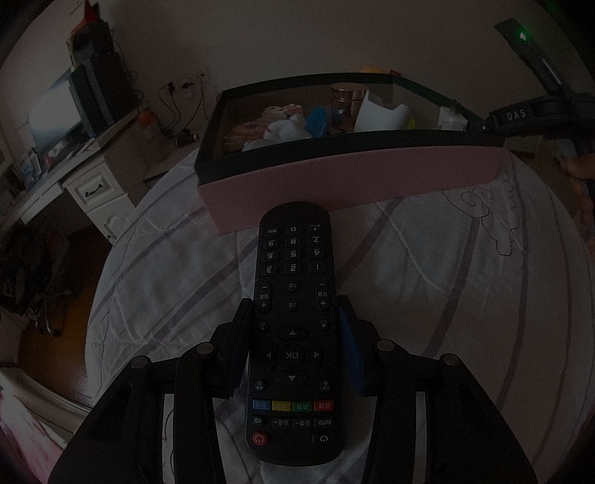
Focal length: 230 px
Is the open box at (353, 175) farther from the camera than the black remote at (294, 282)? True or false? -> true
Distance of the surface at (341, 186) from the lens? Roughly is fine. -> around 15 cm
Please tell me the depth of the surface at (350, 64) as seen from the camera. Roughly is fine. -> around 92 cm
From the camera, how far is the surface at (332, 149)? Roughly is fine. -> around 13 cm
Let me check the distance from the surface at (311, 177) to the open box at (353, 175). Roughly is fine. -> around 3 cm
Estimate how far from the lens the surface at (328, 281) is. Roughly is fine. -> around 12 cm
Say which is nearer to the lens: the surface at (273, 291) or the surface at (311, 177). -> the surface at (273, 291)
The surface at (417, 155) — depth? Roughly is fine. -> around 14 cm
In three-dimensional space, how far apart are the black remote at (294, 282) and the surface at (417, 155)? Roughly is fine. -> around 12 cm
